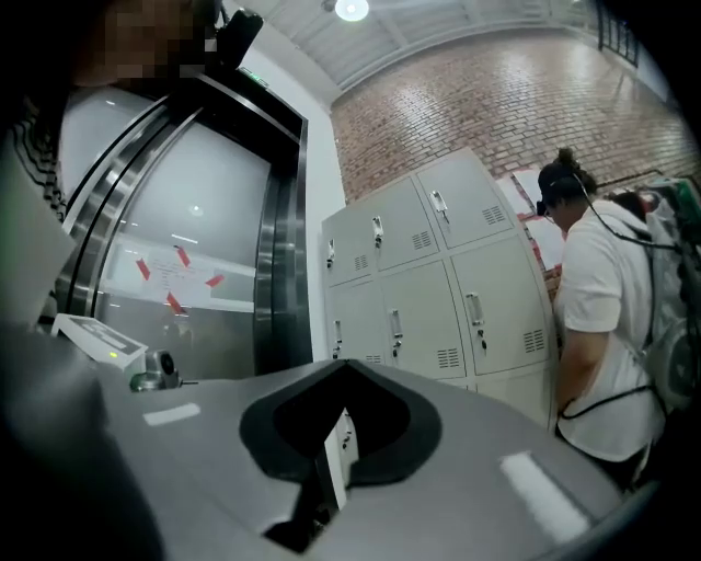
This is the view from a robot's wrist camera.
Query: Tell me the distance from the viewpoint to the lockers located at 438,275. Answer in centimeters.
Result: ~56.0 cm.
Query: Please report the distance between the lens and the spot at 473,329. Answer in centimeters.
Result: ~45.8 cm.
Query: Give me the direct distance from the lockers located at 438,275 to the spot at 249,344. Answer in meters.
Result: ~0.849 m.
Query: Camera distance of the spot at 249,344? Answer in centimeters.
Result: ~65.7 cm.
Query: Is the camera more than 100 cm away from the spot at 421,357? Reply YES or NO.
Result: NO.
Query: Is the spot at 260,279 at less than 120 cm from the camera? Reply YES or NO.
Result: YES.
